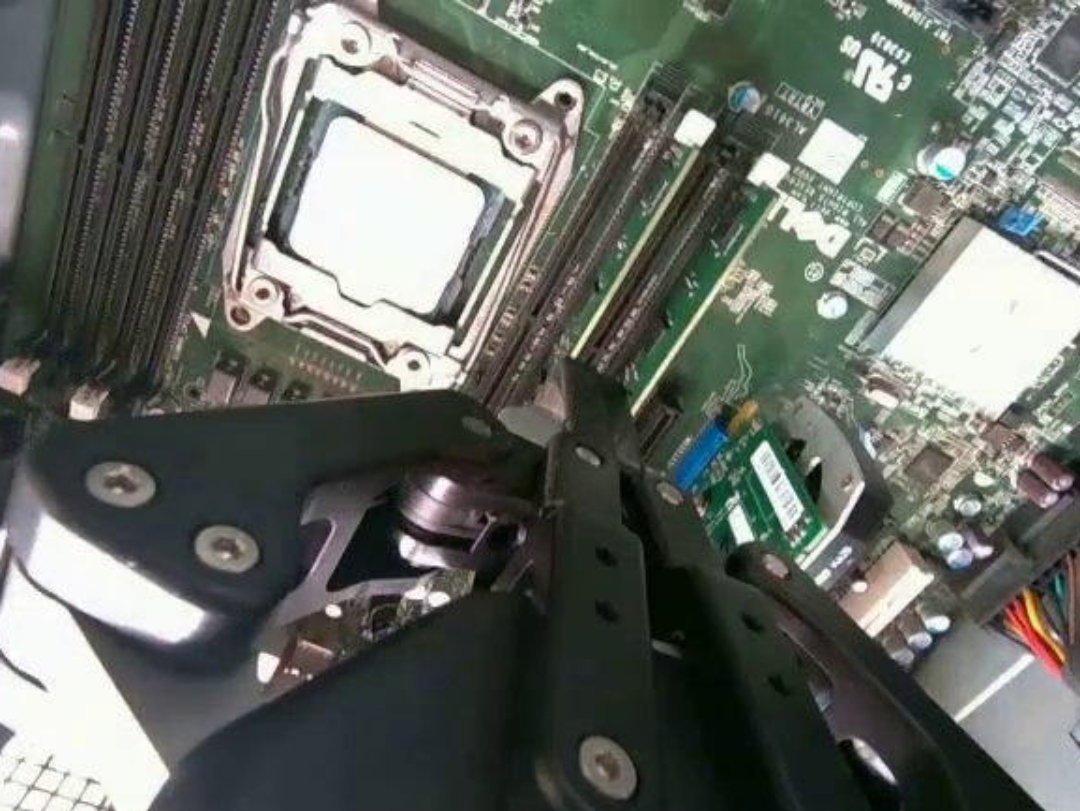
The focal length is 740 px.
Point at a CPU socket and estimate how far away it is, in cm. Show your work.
Location: (405, 186)
Opposite edges: (344, 351), (441, 59)
Span in the image = √((441 - 344)² + (351 - 59)²) = 308 px
Real span ≈ 8.2 cm
Distance from the camera = focal length · real span / span in the image = 740 · 8.2 / 308 = 19.7 cm
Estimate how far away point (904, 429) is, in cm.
23.0
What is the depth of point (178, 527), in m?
0.07
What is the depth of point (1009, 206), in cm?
19.5
